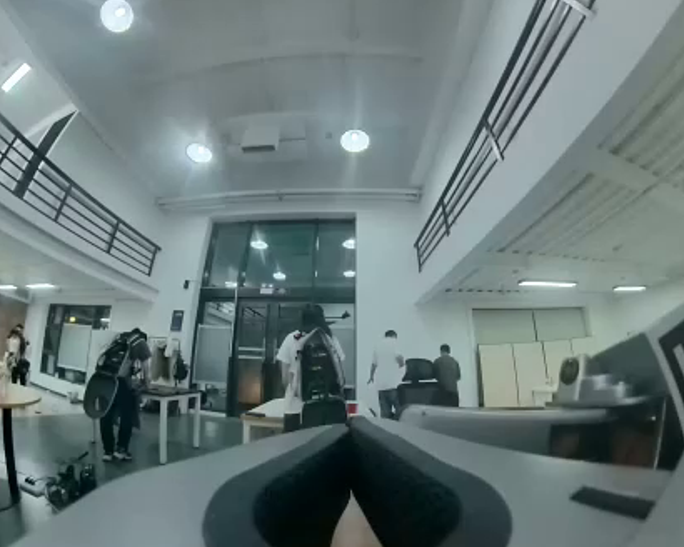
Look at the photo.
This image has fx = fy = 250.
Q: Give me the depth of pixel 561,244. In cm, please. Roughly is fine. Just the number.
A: 279
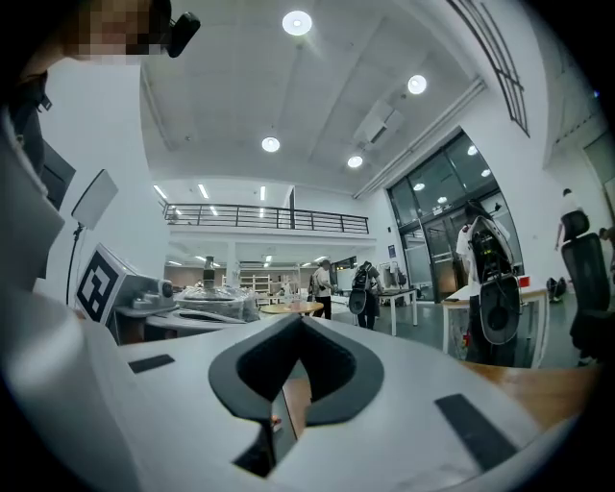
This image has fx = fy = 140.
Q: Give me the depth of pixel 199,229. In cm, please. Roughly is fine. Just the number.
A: 364
